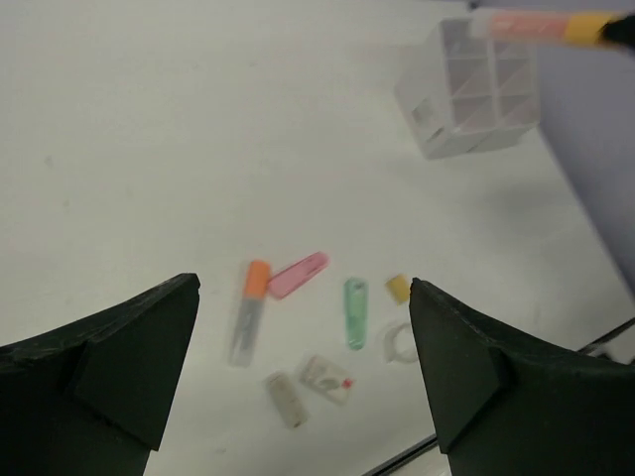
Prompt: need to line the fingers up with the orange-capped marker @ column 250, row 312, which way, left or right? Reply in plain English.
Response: For the orange-capped marker @ column 250, row 312, it's left.

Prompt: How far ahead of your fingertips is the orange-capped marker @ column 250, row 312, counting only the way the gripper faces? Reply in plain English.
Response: Roughly 13.4 cm ahead of the tips.

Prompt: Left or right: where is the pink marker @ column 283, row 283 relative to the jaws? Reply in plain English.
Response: Left, judging by the image.

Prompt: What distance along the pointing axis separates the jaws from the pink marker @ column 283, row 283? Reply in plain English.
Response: 16.7 cm more.

